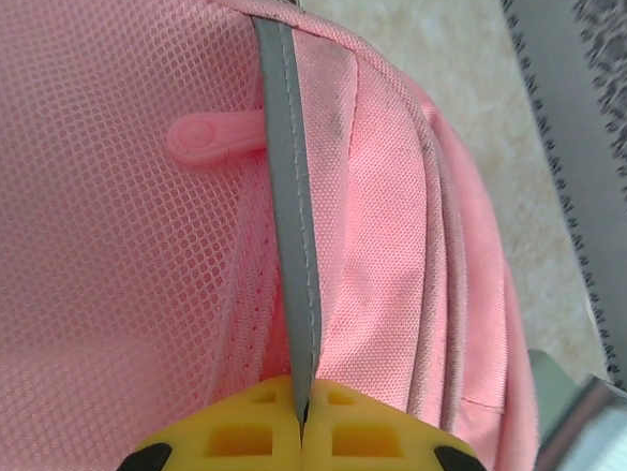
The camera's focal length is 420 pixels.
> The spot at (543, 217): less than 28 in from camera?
Yes
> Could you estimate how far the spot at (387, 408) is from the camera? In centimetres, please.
7.5 cm
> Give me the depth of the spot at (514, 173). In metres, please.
0.496 m
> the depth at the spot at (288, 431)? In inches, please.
2.6 in
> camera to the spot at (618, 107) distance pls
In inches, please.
21.0 in
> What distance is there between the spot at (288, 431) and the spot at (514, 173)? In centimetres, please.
50.1 cm
